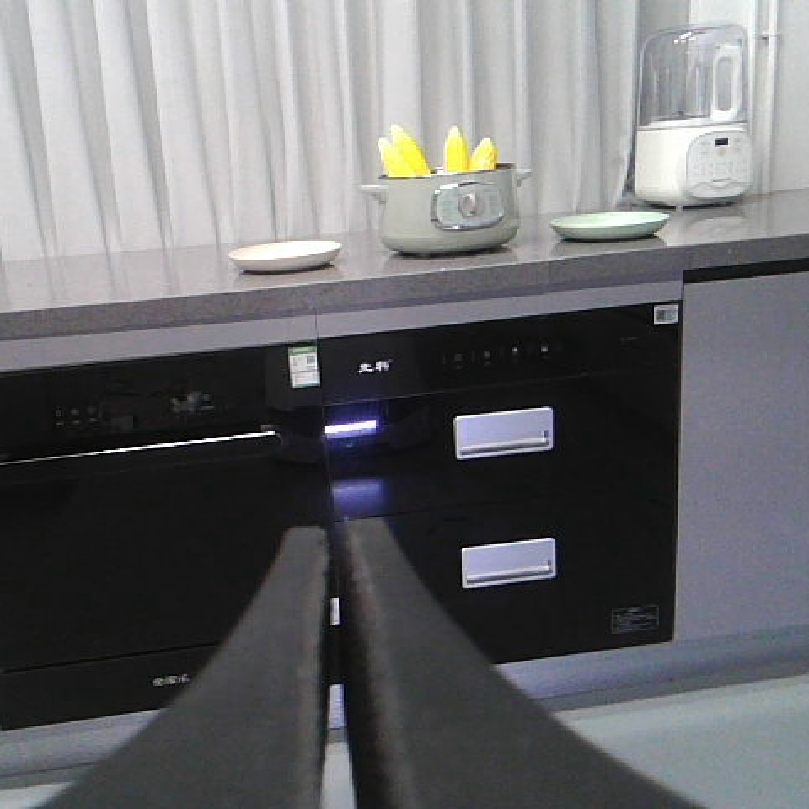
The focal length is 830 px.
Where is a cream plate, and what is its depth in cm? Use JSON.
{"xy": [283, 255], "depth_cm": 148.6}
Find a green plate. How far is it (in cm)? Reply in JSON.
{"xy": [609, 223], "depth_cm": 147.3}
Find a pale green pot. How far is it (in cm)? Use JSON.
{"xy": [452, 213], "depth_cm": 133.4}
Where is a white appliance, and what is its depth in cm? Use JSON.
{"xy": [691, 120], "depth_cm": 171.3}
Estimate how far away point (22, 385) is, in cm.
127.0
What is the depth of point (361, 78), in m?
1.80
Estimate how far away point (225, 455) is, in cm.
130.2
